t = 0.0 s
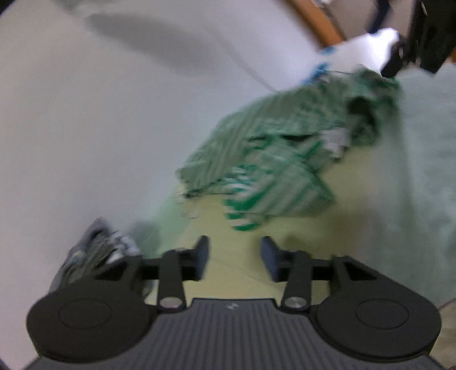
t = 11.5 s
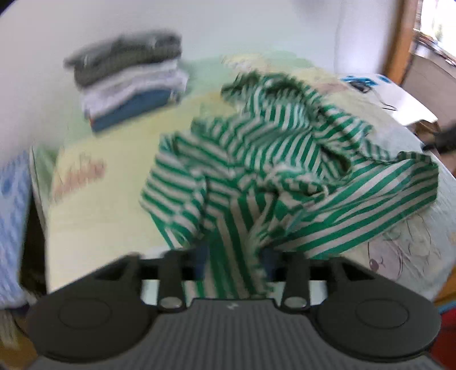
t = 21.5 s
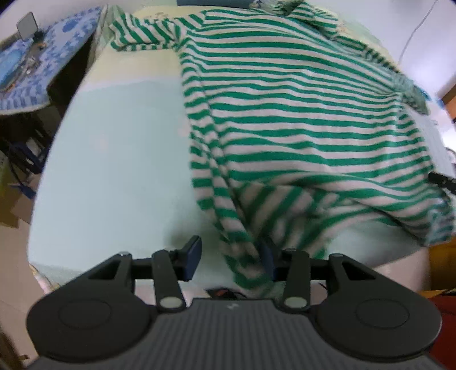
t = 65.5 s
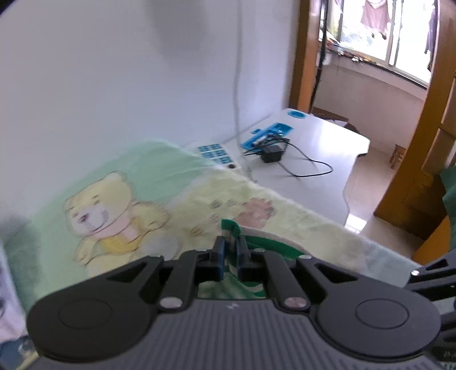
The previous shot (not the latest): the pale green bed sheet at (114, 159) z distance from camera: 20 cm
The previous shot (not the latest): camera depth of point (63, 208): 17 cm
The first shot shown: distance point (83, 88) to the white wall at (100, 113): 11 cm
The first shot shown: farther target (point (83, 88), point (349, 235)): point (83, 88)
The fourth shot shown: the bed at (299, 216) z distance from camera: 33 cm
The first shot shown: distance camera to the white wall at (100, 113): 50 cm
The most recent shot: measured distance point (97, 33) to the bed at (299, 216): 50 cm
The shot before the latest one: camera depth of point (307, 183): 18 cm
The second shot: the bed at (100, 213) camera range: 26 cm
